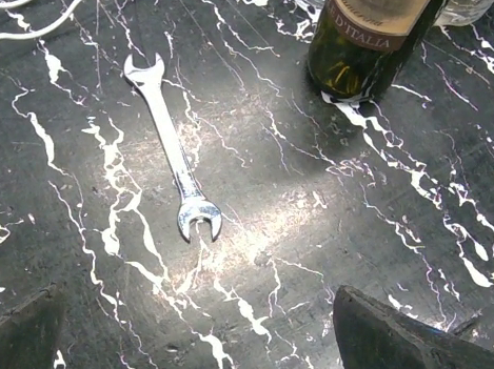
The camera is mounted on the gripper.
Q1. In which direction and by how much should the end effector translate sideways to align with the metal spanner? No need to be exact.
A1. 5 mm to the left

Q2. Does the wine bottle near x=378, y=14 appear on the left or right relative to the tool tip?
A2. Right

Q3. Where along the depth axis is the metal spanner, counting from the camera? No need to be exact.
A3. 343 mm

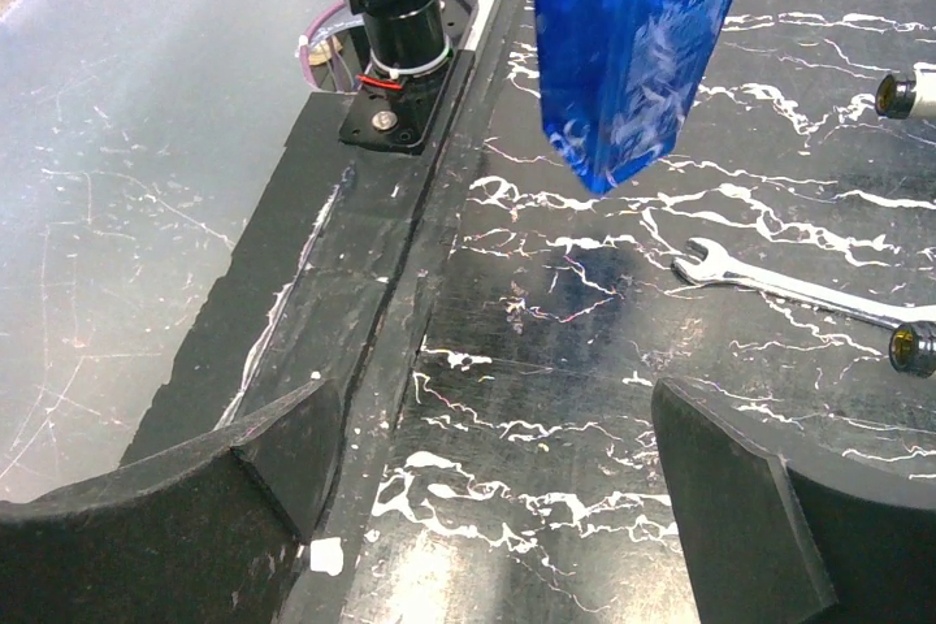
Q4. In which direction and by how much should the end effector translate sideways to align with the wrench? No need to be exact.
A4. 141 mm to the right

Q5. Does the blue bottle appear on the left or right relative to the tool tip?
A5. Right

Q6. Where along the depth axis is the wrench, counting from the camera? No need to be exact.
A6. 357 mm

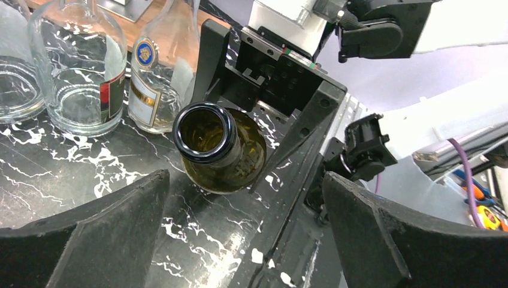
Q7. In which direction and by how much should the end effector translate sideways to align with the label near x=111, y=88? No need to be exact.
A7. 160 mm to the left

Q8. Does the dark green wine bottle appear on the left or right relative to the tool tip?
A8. Left

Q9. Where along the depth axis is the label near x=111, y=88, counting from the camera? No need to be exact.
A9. 303 mm

